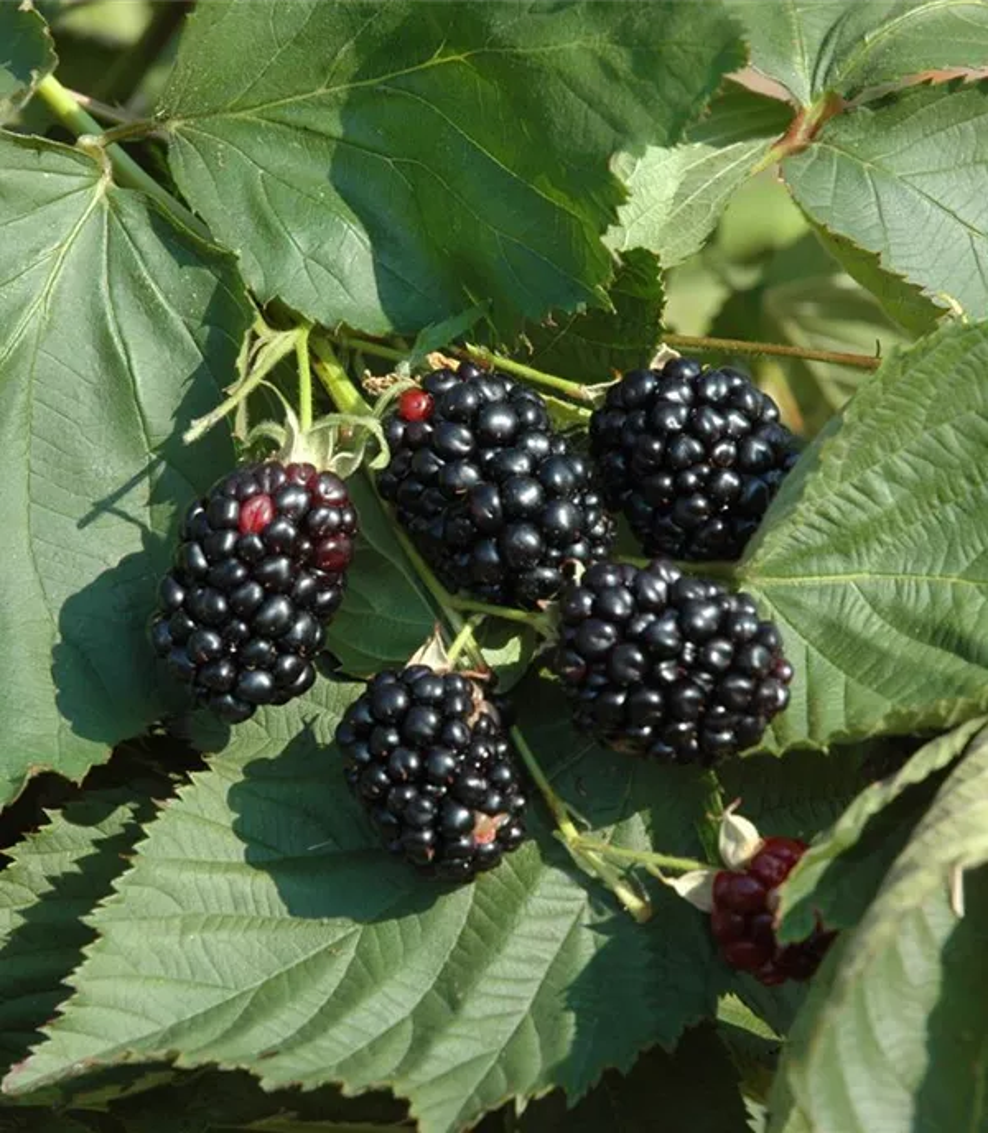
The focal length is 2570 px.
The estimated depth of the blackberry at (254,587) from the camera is 26.7 cm.
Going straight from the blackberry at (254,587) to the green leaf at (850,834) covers 6.6 cm.
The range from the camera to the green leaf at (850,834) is 25.5 cm.
